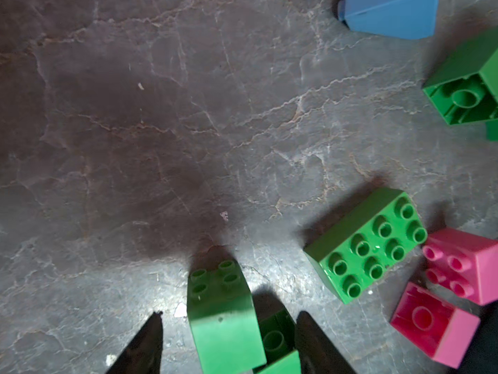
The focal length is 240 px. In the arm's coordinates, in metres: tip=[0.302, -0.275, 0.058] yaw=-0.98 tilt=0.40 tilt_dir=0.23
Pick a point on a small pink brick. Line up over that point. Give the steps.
Small pink brick: at (440, 328)
Where the gripper would land: (221, 302)
Offset right in the picture ≈ 0.129 m
Offset up in the picture ≈ -0.029 m
Picture right, in the arm's axes = (cos(yaw), sin(yaw)) = (cos(-0.98), sin(-0.98)) = (0.557, -0.830)
Picture up, in the arm's axes = (-sin(yaw), cos(yaw)) = (0.830, 0.557)
Move = offset right · picture right + offset up · picture up = 0.129 · (0.557, -0.830) + (-0.029) · (0.830, 0.557) = (0.048, -0.123) m
Goal = tip + move = (0.302, -0.275) + (0.048, -0.123) = (0.350, -0.398) m
Length of the move = √(0.048² + (-0.123)²) = 0.132 m
Lined up before moving (within 0.02 m)? 0.132 ≥ 0.02, so no
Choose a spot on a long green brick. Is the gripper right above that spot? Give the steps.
Long green brick: at (375, 235)
Where the gripper would land: (221, 302)
Offset right in the picture ≈ 0.089 m
Offset up in the picture ≈ 0.023 m
Picture right, in the arm's axes = (cos(yaw), sin(yaw)) = (cos(-0.98), sin(-0.98)) = (0.557, -0.830)
Picture up, in the arm's axes = (-sin(yaw), cos(yaw)) = (0.830, 0.557)
Move = offset right · picture right + offset up · picture up = 0.089 · (0.557, -0.830) + 0.023 · (0.830, 0.557) = (0.069, -0.061) m
Goal = tip + move = (0.302, -0.275) + (0.069, -0.061) = (0.371, -0.336) m
Length of the move = √(0.069² + (-0.061)²) = 0.092 m
Lined up (within 0.02 m)? 0.092 ≥ 0.02, so no
